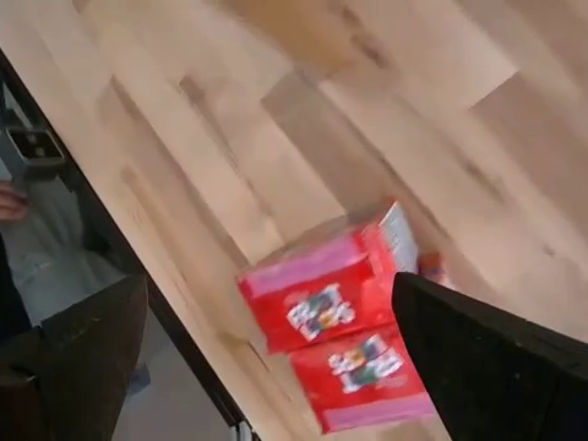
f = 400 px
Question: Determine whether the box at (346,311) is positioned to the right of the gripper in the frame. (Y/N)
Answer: Y.

